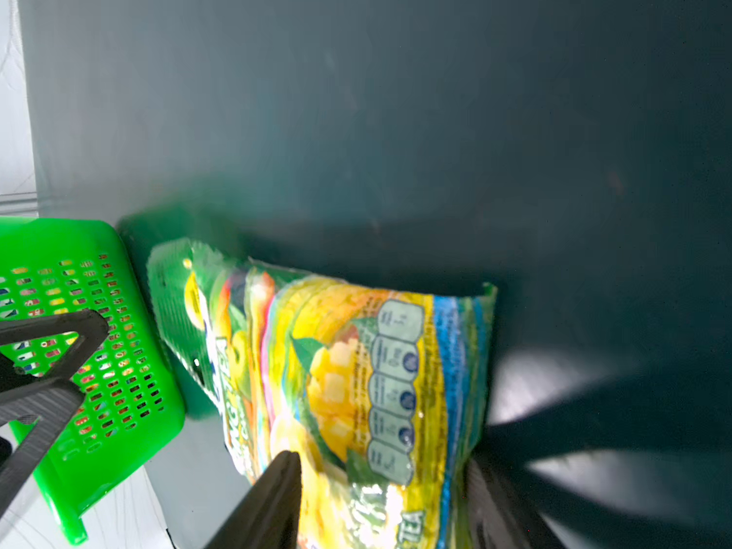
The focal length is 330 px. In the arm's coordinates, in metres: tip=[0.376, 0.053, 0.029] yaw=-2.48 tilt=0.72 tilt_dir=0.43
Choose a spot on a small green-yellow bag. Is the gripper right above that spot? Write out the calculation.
Small green-yellow bag: pixel (355, 364)
Going straight down, the gripper lands at: (384, 478)
Offset right in the picture ≈ -0.005 m
Offset up in the picture ≈ 0.036 m
Picture right, in the arm's axes = (cos(yaw), sin(yaw)) = (cos(-2.48), sin(-2.48)) = (-0.789, -0.614)
Picture up, in the arm's axes = (-sin(yaw), cos(yaw)) = (0.614, -0.789)
Move = offset right × picture right + offset up × picture up = -0.005 × (-0.789, -0.614) + 0.036 × (0.614, -0.789) = (0.026, -0.025) m
New position = tip + move = (0.376, 0.053) + (0.026, -0.025) = (0.402, 0.028) m
Length of the move = √(0.026² + (-0.025)²) = 0.036 m
Lined up (within 0.02 m)? 0.036 ≥ 0.02, so no
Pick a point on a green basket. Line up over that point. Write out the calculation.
Green basket: pixel (50, 243)
Going straight down, the gripper lands at: (384, 478)
Offset right in the picture ≈ -0.293 m
Offset up in the picture ≈ 0.032 m
Picture right, in the arm's axes = (cos(yaw), sin(yaw)) = (cos(-2.48), sin(-2.48)) = (-0.789, -0.614)
Picture up, in the arm's axes = (-sin(yaw), cos(yaw)) = (0.614, -0.789)
Move = offset right × picture right + offset up × picture up = -0.293 × (-0.789, -0.614) + 0.032 × (0.614, -0.789) = (0.251, 0.155) m
New position = tip + move = (0.376, 0.053) + (0.251, 0.155) = (0.627, 0.208) m
Length of the move = √(0.251² + 0.155²) = 0.295 m
Lined up to begin with (within 0.02 m)? 0.295 ≥ 0.02, so no
